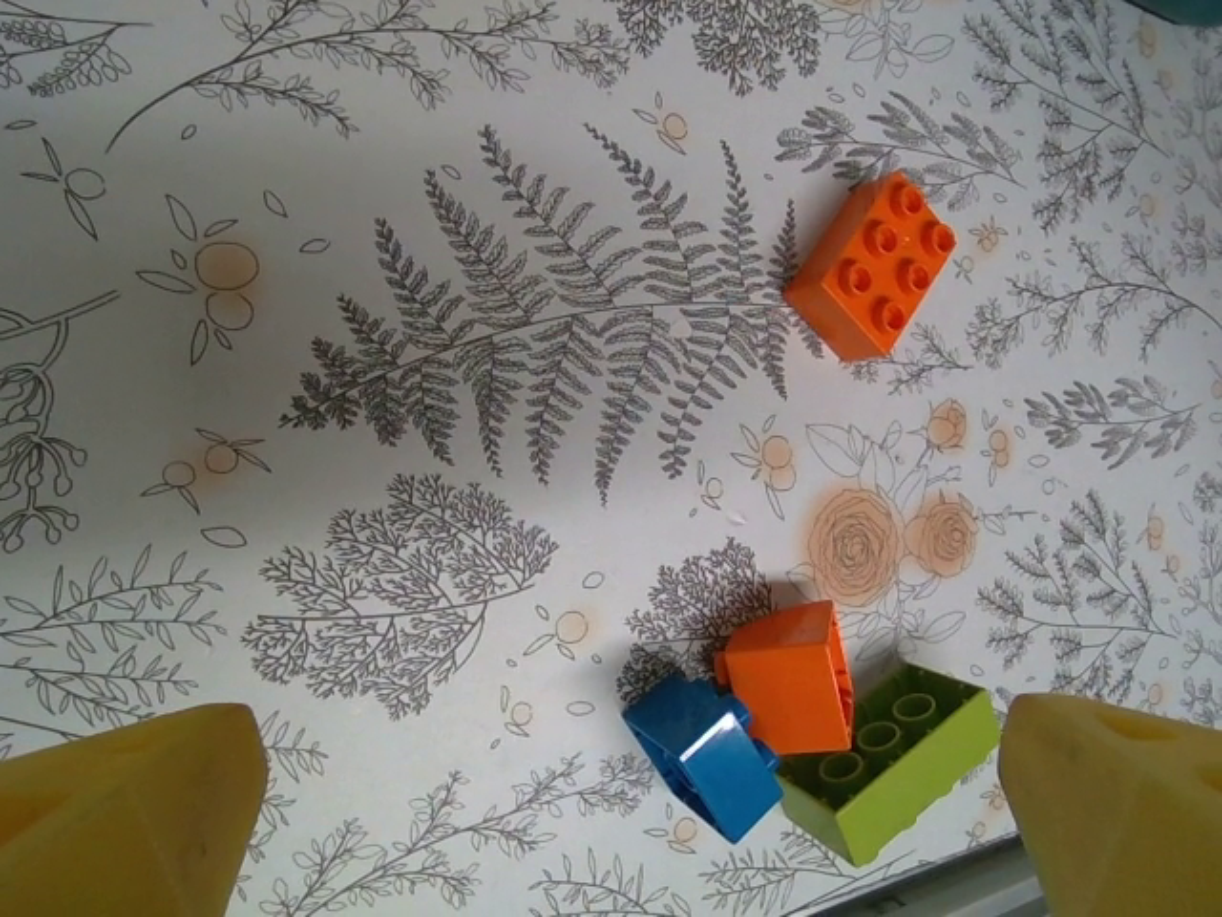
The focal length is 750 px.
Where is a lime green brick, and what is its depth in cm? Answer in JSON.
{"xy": [863, 826], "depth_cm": 20.4}
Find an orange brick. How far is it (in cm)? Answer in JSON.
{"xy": [871, 268], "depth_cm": 21.8}
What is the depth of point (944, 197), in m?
0.256
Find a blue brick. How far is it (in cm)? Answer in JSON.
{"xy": [690, 726], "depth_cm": 18.7}
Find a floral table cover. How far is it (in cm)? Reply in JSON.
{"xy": [426, 419], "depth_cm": 18.5}
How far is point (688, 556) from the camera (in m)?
0.216
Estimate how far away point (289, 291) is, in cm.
17.2
